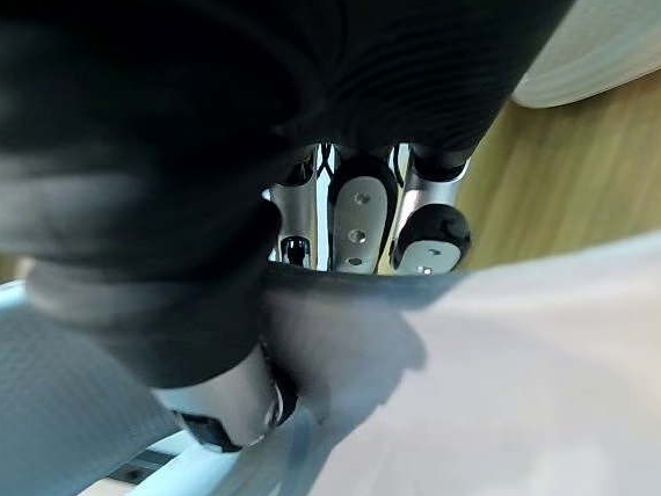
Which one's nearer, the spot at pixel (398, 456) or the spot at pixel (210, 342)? The spot at pixel (210, 342)
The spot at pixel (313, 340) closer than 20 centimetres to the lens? Yes
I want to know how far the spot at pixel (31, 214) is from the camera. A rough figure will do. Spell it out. Four centimetres
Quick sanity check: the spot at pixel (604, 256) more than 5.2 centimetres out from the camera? Yes
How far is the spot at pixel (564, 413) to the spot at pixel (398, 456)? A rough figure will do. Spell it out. Five centimetres
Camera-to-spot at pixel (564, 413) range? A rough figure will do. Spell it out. Nine centimetres
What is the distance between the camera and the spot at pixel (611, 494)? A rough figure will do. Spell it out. Eight centimetres
